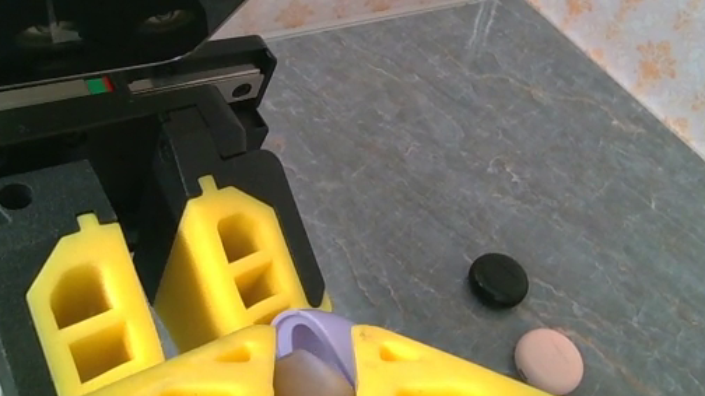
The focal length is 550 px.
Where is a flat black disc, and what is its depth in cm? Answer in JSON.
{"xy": [497, 279], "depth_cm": 45.6}
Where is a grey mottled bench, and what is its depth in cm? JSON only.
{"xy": [424, 167], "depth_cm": 56.4}
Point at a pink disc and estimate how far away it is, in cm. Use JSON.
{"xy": [550, 358], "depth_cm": 41.2}
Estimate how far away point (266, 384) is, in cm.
7.0
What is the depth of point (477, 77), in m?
0.669
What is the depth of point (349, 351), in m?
0.090
